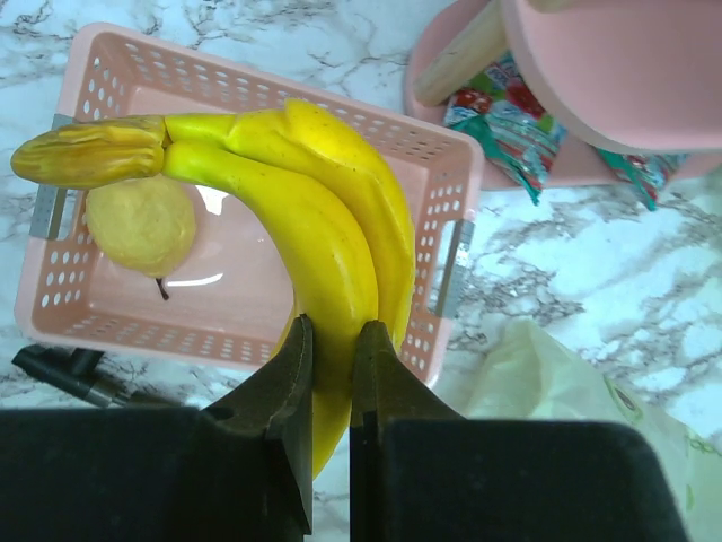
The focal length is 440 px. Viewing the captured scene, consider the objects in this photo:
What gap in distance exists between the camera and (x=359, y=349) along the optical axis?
4.45 inches

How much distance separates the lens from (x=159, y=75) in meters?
0.336

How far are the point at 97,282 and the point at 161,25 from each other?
0.219 meters

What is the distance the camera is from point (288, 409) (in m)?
0.075

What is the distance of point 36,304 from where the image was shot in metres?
0.280

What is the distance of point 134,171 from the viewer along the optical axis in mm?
122

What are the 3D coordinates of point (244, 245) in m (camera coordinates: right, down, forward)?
(-0.104, -0.027, 0.385)

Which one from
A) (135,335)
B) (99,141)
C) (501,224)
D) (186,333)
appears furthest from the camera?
(501,224)

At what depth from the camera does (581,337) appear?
0.481 m

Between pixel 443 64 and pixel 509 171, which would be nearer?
pixel 443 64

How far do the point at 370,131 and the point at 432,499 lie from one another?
359 mm

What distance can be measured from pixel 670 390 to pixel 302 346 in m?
0.565

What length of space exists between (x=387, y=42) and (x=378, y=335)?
1.230 ft

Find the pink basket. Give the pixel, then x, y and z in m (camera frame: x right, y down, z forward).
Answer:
(102, 68), at (-0.180, -0.143, 0.300)

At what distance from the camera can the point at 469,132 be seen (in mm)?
383

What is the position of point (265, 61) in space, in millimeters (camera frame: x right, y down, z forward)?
(-86, -188, 384)

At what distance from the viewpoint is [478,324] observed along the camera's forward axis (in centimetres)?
44.9

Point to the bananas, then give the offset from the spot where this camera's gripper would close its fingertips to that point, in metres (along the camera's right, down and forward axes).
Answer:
(327, 226), offset (-0.004, -0.033, -0.023)

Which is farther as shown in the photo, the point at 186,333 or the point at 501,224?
the point at 501,224
